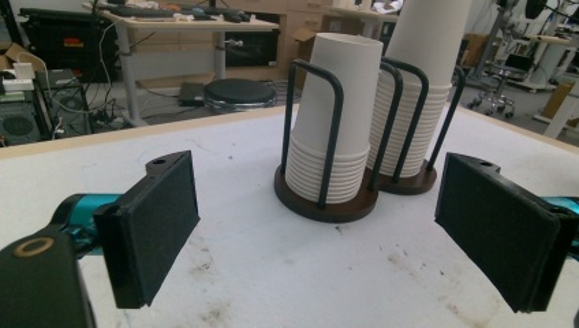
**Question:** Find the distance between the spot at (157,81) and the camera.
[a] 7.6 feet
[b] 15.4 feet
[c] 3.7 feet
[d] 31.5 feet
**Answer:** a

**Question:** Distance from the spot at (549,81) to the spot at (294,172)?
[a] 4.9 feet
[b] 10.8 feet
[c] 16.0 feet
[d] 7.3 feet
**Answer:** c

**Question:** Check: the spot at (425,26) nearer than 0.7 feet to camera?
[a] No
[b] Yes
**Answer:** a

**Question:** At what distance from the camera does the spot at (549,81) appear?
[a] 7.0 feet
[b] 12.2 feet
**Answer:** b

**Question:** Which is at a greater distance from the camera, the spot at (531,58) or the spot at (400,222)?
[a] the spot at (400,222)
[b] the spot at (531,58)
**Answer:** b

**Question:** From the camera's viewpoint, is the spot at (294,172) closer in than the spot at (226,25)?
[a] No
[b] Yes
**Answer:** b

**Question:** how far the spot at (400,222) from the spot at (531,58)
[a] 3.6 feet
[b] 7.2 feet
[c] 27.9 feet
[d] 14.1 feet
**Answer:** d

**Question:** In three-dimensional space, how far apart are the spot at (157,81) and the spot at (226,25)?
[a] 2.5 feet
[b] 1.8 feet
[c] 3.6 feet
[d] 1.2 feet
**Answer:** c

